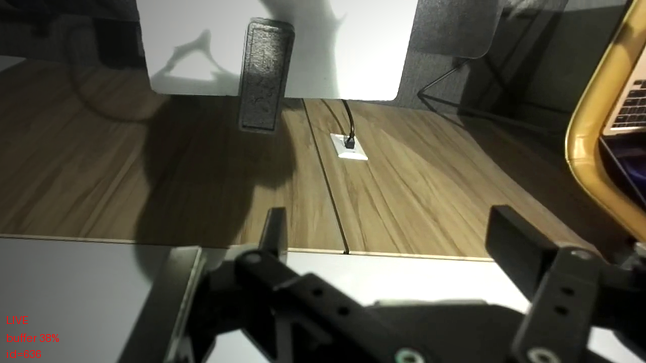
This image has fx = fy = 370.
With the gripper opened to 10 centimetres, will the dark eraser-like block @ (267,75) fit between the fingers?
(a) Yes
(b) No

a

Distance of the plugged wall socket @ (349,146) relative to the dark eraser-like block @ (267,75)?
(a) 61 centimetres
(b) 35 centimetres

a

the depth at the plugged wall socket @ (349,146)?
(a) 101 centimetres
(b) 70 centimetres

a

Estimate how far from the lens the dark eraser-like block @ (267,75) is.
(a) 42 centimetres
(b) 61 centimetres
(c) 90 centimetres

a

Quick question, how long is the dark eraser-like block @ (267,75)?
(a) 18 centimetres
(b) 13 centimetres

b

